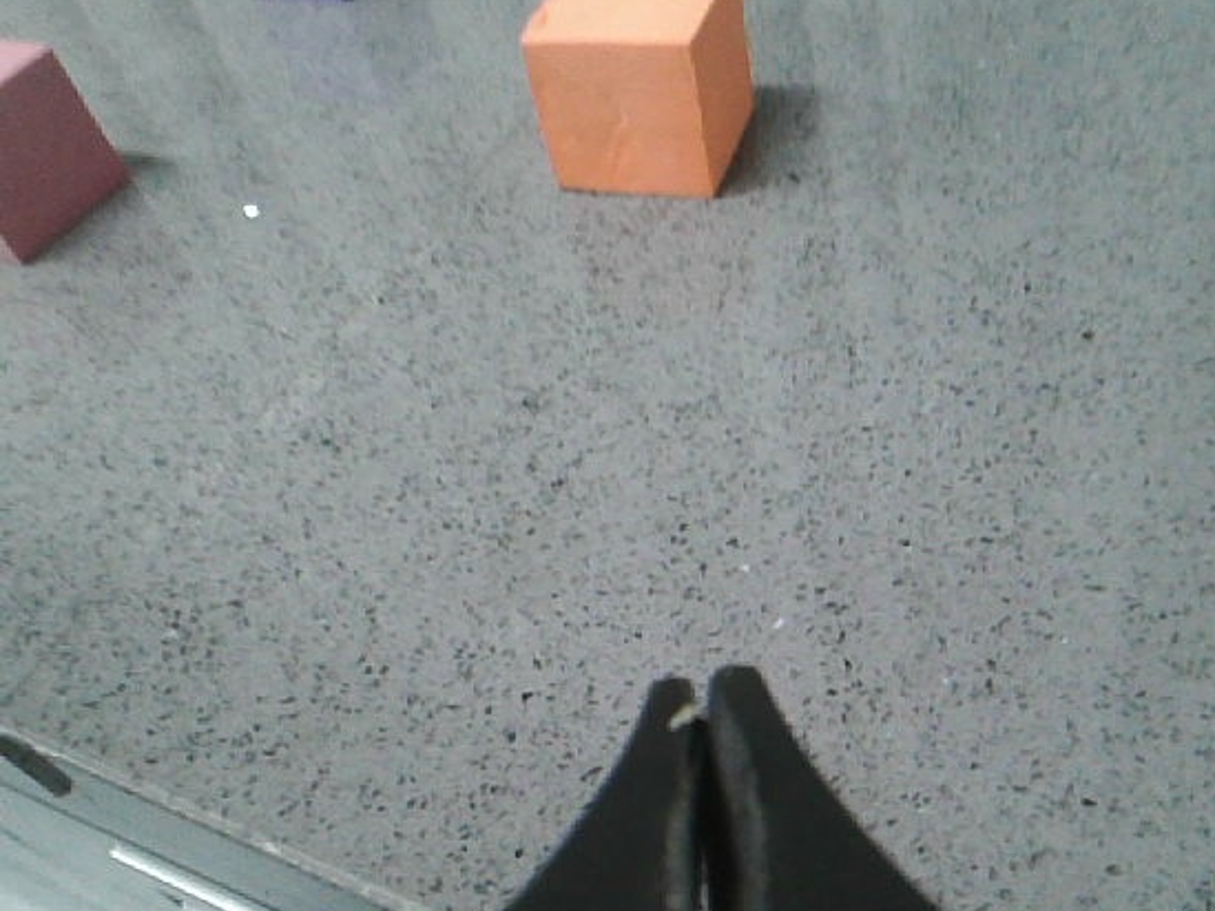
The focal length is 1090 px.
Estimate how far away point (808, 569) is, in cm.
28.2
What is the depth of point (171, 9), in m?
0.566
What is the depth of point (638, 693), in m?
0.265
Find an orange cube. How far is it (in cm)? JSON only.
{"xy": [636, 43], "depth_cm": 35.5}
